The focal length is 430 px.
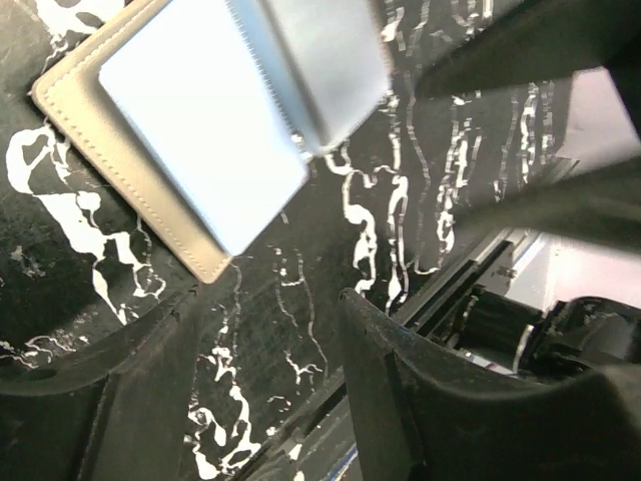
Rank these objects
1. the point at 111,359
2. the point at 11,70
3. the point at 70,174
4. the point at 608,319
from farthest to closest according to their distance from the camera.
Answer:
the point at 608,319, the point at 70,174, the point at 11,70, the point at 111,359

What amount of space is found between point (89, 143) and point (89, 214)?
0.028 meters

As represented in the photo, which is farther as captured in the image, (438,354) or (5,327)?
(5,327)

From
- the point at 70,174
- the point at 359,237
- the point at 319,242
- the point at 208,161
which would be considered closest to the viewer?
the point at 70,174

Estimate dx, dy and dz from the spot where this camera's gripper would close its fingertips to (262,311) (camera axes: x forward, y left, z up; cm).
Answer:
(8.2, 1.3, -1.9)

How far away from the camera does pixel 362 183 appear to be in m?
0.265

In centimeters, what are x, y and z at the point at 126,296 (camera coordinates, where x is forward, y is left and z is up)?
(16.7, 7.8, -2.2)

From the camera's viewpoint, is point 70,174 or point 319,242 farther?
point 319,242

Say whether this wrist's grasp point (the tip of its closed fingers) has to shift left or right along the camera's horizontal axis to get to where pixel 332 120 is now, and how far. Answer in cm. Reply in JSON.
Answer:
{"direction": "right", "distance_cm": 2.3}

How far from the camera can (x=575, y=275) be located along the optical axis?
2.185 feet

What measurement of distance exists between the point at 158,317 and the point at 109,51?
8.7cm

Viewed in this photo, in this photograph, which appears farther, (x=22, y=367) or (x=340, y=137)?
(x=340, y=137)

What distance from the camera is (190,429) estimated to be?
0.214 m

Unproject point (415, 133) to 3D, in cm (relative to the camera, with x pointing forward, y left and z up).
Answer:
(29.5, -6.2, 7.0)

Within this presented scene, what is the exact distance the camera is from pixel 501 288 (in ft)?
1.624

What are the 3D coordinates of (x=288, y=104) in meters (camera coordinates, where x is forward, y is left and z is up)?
(0.186, 0.014, 0.058)

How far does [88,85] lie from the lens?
12.9 centimetres

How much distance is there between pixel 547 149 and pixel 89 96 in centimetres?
50.1

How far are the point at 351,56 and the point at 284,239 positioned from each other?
9.6 centimetres

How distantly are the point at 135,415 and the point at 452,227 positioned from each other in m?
0.331

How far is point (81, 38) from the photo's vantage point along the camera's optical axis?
13.1 cm

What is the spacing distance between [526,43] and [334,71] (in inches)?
3.19

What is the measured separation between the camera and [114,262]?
6.28 inches

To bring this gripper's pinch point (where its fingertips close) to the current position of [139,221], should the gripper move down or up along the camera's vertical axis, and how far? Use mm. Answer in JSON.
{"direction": "up", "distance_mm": 26}

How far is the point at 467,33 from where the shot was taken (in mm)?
309

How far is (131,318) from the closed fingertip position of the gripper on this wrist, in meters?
0.065

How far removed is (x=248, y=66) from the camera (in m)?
0.166
